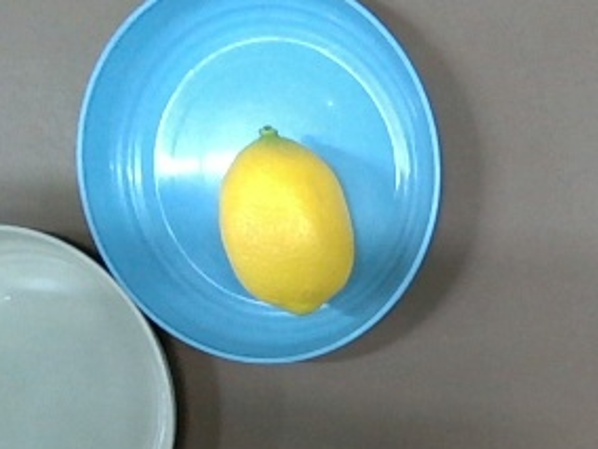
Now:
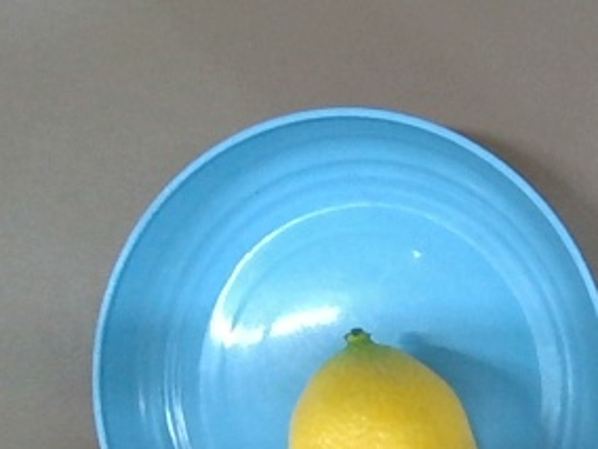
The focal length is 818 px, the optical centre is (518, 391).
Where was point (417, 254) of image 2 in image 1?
[313, 77]
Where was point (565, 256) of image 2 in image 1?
[408, 80]
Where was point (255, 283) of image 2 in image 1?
[196, 92]
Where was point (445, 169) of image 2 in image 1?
[331, 15]
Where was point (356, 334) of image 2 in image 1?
[267, 129]
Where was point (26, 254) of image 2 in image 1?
[21, 63]
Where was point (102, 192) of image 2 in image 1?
[79, 18]
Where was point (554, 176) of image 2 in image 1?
[409, 25]
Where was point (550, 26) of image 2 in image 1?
out of view
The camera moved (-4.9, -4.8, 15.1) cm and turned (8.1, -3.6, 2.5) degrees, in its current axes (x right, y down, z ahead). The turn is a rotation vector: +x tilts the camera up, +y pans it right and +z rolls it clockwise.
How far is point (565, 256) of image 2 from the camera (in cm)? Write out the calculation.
In image 1: (408, 80)
Lens distortion: small
Corrected for the turn = (408, 80) rotated by (-8.1, 3.6, -2.5) degrees = (453, 212)
Shift in x = 453 − 565 = -112 px
Pixels from centre = 453 − 518 = -65 px
Depth = (focal length × move right − pixels from centre × move ahead) / shift = (818 × (-4.9) − (-65) × 15.1) / (-112) = (-4008.2 − (-981.5)) / (-112) = -3026.7 / (-112) = 27.0 cm
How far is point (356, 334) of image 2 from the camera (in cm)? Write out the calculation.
In image 1: (267, 129)
Lens distortion: small
Corrected for the turn = (267, 129) rotated by (-8.1, 3.6, -2.5) degrees = (321, 264)
Shift in y = 264 − 334 = -70 px
Pixels from centre = 264 − 391 = -127 px
Depth = (focal length × move down − pixels from centre × move ahead) / shift = (818 × (-4.8) − (-127) × 15.1) / (-70) = (-3926.4 − (-1917.7)) / (-70) = -2008.7 / (-70) = 28.7 cm
